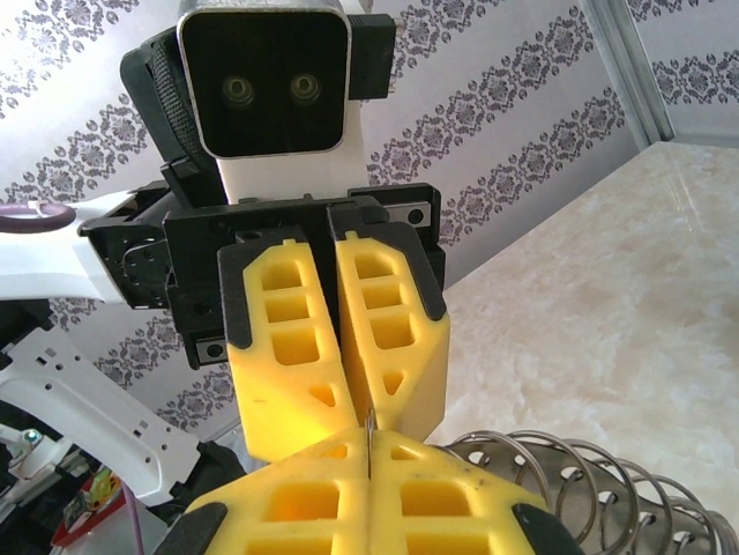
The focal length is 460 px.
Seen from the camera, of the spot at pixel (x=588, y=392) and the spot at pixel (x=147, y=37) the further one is the spot at pixel (x=147, y=37).
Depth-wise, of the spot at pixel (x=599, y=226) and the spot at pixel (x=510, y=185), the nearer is the spot at pixel (x=599, y=226).
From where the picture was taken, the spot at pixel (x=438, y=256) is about 6.9 in away.
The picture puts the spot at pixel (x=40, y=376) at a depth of 15.1 in.
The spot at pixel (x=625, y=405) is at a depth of 15.5 in.
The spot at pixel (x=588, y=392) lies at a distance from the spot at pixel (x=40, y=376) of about 19.2 in.
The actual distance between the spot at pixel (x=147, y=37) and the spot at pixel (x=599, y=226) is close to 25.8 in.
